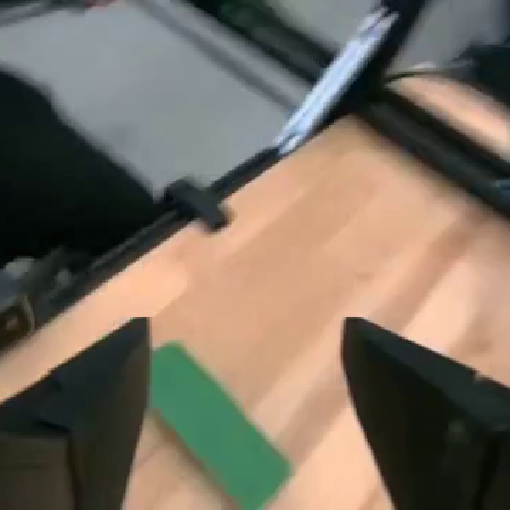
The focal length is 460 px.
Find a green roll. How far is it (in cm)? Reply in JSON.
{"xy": [213, 424], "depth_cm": 26.6}
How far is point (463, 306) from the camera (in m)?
0.377
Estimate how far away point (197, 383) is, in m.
0.273
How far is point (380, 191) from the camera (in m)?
0.443
